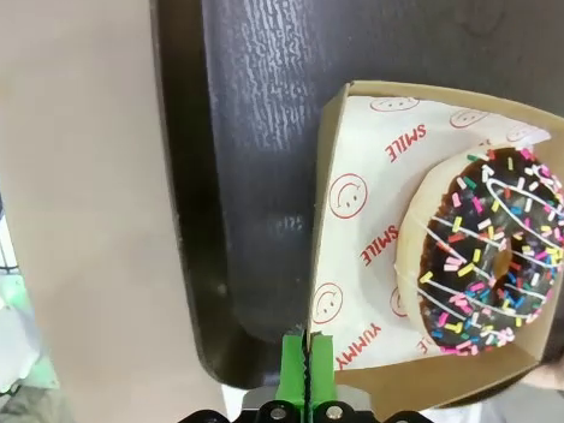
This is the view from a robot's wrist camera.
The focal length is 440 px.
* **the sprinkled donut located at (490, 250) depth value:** 16.1 centimetres
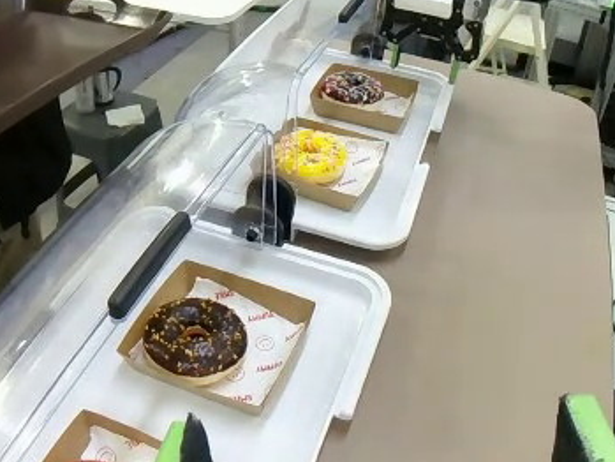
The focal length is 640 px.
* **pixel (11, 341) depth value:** 36.6 centimetres
